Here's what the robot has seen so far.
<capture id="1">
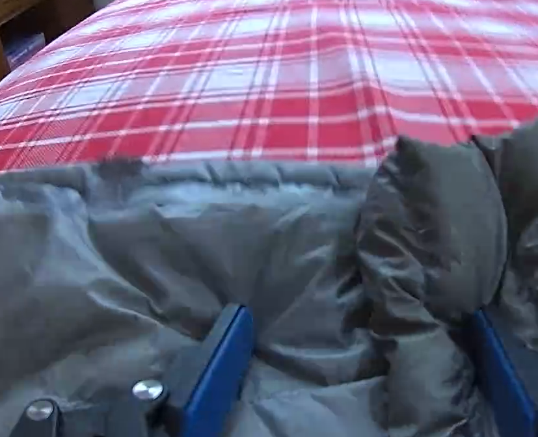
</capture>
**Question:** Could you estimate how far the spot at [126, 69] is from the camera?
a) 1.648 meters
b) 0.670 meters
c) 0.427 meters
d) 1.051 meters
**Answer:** c

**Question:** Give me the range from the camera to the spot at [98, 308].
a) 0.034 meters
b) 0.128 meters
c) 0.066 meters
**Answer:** b

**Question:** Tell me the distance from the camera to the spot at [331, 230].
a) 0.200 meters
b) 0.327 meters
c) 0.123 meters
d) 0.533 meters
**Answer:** c

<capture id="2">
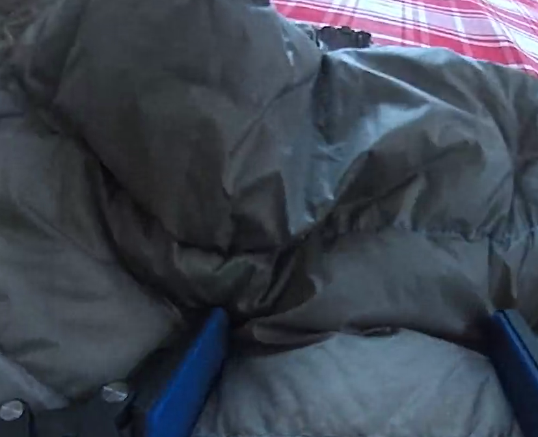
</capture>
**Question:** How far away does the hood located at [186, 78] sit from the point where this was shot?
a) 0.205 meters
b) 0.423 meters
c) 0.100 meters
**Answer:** c

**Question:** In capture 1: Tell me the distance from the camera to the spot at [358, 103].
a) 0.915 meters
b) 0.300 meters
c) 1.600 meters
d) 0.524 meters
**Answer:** b

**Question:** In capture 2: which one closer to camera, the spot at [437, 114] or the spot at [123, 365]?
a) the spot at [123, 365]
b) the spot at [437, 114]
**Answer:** a

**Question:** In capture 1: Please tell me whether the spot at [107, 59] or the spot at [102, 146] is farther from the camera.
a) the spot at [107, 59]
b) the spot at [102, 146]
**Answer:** a

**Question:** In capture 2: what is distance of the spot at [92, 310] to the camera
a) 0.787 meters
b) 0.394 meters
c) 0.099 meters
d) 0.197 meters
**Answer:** c

